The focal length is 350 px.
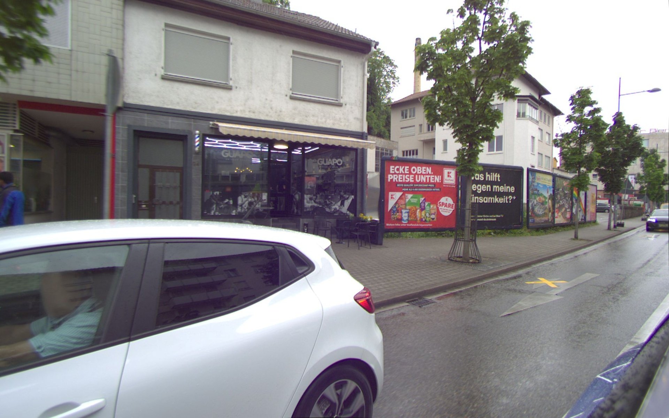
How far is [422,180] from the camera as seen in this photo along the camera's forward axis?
1392 cm

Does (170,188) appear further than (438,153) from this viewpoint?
No

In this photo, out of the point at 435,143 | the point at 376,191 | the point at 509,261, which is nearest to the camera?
the point at 509,261

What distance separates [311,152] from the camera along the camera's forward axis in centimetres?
1376

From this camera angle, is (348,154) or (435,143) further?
(435,143)

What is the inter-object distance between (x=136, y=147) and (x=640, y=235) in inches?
932

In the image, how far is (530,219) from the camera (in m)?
16.2

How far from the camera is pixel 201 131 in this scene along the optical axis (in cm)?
1049

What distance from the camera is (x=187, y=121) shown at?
1033 cm

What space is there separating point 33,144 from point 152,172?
3596 millimetres

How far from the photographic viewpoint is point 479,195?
50.0 ft

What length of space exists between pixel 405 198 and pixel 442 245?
2789mm

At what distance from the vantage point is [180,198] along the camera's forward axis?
10612 millimetres

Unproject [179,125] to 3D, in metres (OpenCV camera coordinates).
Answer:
(-4.45, -2.25, 10.25)

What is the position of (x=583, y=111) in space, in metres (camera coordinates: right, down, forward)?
(10.60, -3.78, 14.50)

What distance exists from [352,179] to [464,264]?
5855 millimetres

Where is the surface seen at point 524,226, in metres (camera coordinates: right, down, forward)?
(9.77, 1.02, 17.34)

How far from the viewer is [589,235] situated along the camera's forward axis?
53.8 feet

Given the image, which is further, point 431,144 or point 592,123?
point 431,144

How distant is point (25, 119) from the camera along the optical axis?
31.3 ft

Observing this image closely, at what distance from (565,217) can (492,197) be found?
8.07m

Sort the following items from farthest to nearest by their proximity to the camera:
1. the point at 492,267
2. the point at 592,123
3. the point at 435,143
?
the point at 435,143, the point at 592,123, the point at 492,267

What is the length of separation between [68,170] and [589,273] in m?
16.9
